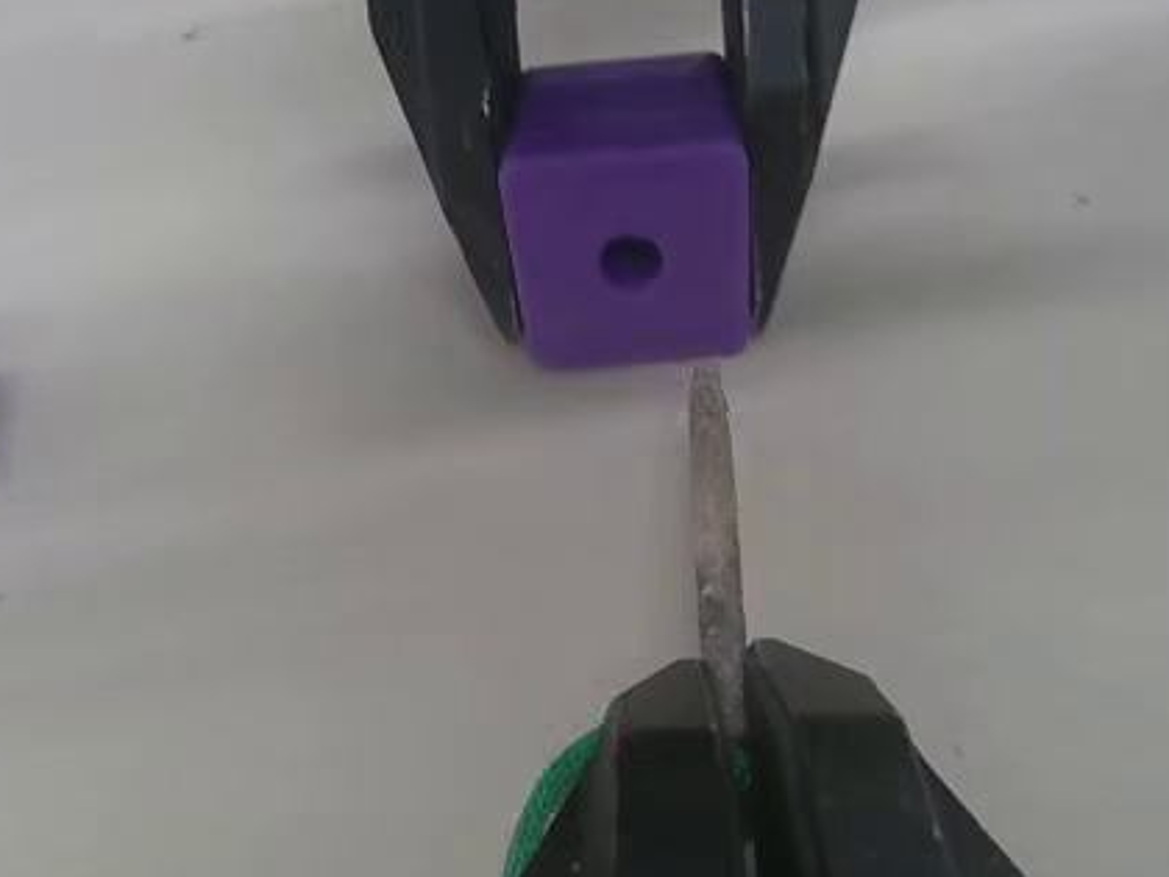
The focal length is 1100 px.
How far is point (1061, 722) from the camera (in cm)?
10.1
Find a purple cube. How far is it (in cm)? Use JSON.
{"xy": [622, 160], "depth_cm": 12.4}
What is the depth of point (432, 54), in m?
0.13
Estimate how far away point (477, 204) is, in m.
0.13
